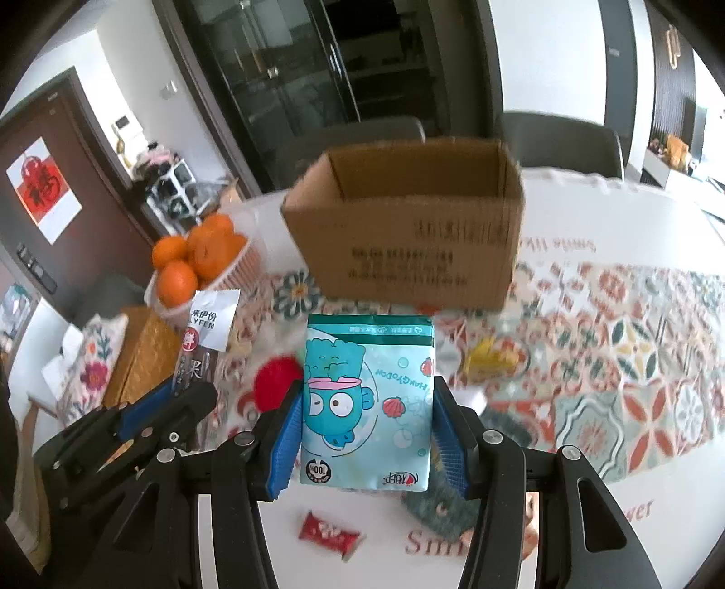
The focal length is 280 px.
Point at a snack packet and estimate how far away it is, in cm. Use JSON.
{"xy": [368, 367], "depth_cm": 10.4}
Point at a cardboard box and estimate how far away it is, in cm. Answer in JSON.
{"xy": [411, 224], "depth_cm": 23.2}
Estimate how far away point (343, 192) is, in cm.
38.7
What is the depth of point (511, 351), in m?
0.273
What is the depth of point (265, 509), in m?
0.230
